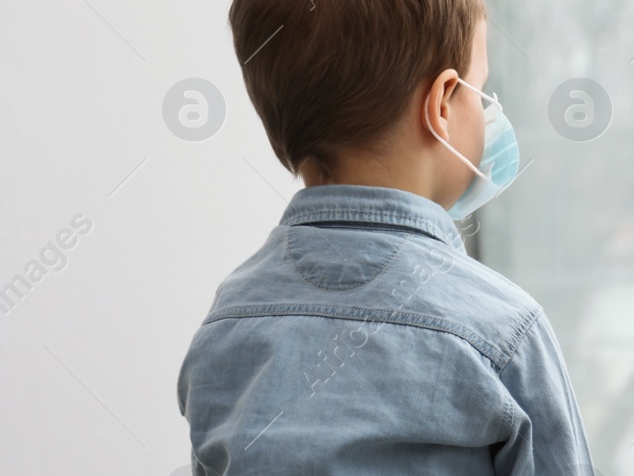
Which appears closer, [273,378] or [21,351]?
[273,378]

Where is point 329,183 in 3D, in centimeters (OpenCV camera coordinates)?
(1, -5, 103)

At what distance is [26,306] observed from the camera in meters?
1.56

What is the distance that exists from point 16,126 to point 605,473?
91cm

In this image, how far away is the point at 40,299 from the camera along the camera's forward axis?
157cm

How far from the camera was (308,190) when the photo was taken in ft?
3.30

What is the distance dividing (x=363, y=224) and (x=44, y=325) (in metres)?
0.73

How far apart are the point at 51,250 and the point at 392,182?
700mm

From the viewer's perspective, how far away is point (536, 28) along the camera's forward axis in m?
1.64

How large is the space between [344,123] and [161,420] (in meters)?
0.75

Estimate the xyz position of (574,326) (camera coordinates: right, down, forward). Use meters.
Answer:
(0.36, 0.12, 1.58)

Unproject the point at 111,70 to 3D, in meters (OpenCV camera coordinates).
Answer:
(-0.28, -0.23, 1.61)

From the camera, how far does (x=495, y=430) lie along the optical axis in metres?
0.91

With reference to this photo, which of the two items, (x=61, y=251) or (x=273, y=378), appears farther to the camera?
(x=61, y=251)

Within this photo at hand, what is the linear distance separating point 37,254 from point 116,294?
0.12 metres

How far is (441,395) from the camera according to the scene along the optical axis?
35.4 inches

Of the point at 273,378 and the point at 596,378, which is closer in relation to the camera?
the point at 273,378

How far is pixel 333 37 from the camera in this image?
988 millimetres

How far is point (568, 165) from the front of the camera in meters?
1.57

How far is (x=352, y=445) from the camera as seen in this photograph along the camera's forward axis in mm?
880

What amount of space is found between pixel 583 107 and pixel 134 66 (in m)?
0.61
